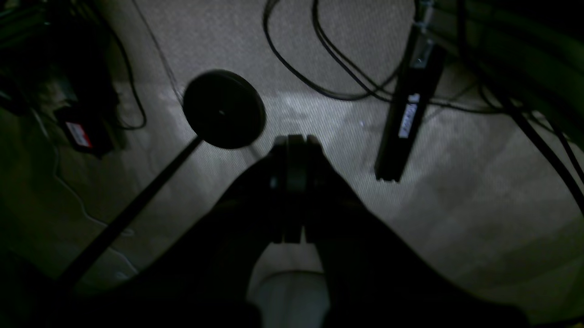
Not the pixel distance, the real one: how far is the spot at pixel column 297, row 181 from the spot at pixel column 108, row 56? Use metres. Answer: About 0.265 m.
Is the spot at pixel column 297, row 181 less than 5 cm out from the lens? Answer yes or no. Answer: No.
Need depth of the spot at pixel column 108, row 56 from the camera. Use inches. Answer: About 9.5 in.
